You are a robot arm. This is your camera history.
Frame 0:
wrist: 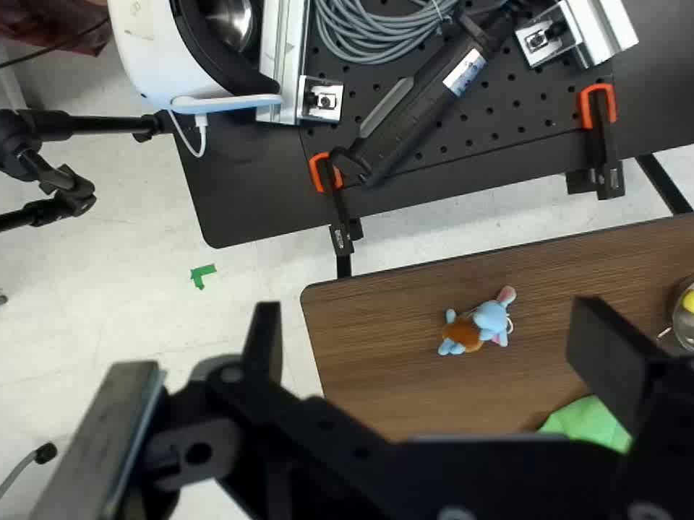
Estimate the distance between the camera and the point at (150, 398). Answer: ~10.3 cm.
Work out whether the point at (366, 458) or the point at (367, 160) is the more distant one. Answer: The point at (367, 160).
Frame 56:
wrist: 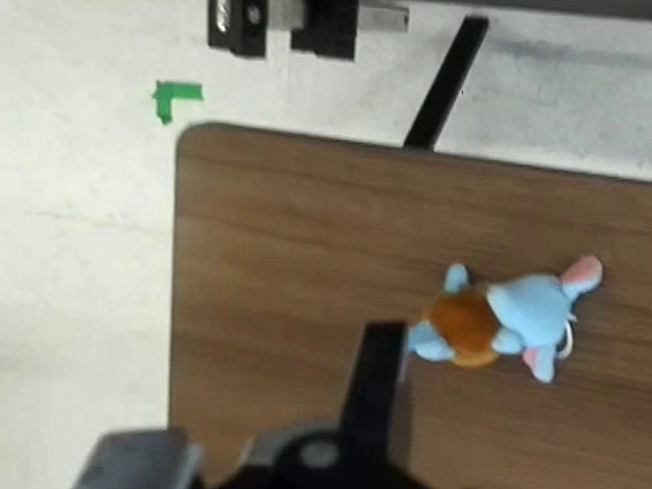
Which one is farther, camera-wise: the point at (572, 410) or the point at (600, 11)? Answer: The point at (572, 410).
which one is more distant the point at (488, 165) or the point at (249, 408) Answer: The point at (249, 408).
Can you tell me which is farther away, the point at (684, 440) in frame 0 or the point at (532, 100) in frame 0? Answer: The point at (532, 100) in frame 0.
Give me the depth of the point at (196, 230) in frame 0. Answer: ~145.8 cm.
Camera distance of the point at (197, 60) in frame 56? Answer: ~143.2 cm.
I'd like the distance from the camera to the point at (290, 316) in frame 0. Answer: ~149.0 cm.
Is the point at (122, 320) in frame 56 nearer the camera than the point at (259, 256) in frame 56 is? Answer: Nope.
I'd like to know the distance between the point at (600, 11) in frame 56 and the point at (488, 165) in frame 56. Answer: ~10.8 cm.
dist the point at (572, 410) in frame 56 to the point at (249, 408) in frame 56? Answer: ~20.5 cm.
